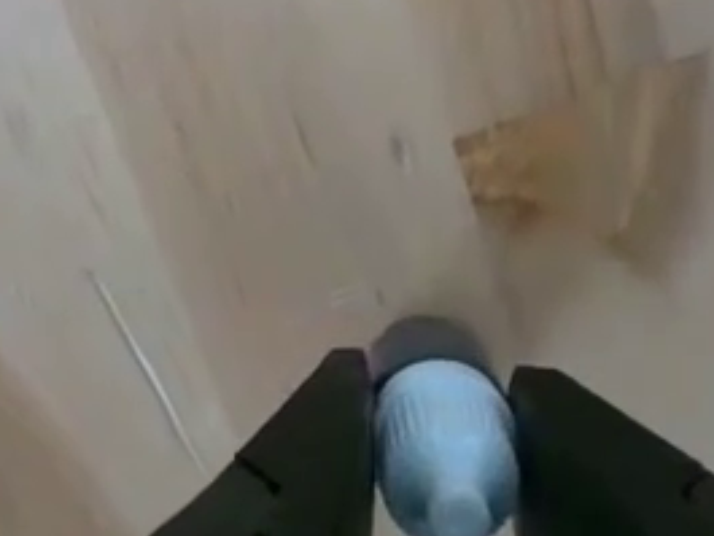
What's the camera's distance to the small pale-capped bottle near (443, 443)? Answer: 9.3 cm
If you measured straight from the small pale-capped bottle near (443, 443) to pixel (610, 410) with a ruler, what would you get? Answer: 1.8 cm
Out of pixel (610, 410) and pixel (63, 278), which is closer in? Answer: pixel (610, 410)
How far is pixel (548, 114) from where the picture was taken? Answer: 12.7 cm
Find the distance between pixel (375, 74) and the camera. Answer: 12.3 cm
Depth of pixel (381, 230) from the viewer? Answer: 12.8 cm
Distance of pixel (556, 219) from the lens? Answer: 13.0 cm
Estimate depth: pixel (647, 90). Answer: 12.7 cm
